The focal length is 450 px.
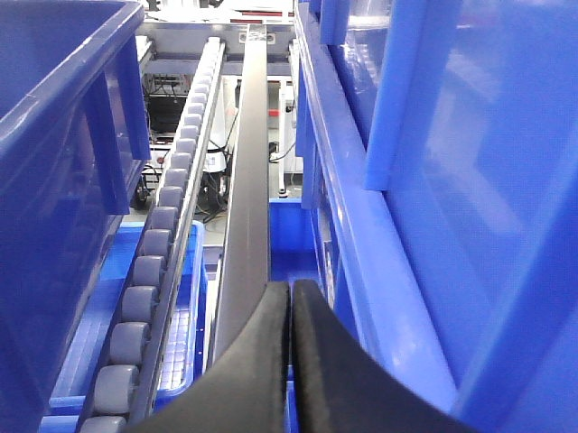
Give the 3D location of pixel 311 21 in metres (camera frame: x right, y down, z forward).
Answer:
(0.026, -0.210, 0.516)

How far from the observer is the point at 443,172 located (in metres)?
0.188

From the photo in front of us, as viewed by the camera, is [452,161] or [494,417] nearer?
[494,417]

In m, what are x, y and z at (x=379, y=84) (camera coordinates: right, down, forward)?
(0.043, -0.055, 0.208)

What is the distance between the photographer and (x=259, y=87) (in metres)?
0.818

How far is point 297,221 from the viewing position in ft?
3.251

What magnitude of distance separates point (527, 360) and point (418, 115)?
0.117 meters

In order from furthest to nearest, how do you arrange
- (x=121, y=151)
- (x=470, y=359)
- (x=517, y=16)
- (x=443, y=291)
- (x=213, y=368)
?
1. (x=121, y=151)
2. (x=443, y=291)
3. (x=470, y=359)
4. (x=517, y=16)
5. (x=213, y=368)

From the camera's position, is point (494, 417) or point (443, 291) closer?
point (494, 417)

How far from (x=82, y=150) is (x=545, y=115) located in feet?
0.976

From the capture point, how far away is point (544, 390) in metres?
0.120

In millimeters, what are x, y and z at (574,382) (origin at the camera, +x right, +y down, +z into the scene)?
(63, 39, 98)

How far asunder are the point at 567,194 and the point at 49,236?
0.273 m

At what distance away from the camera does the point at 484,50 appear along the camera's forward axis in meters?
0.152

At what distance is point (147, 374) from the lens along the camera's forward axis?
311mm

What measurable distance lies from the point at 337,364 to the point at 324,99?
279 millimetres

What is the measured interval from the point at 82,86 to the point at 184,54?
607 millimetres

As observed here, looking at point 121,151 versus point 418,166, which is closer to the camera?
point 418,166

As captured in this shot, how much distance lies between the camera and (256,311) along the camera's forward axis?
0.320 feet

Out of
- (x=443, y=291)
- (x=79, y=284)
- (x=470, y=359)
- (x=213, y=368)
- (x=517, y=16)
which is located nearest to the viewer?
(x=213, y=368)

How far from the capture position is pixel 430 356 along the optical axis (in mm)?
176

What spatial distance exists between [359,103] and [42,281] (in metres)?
0.230

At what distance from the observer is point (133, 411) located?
29.2 centimetres
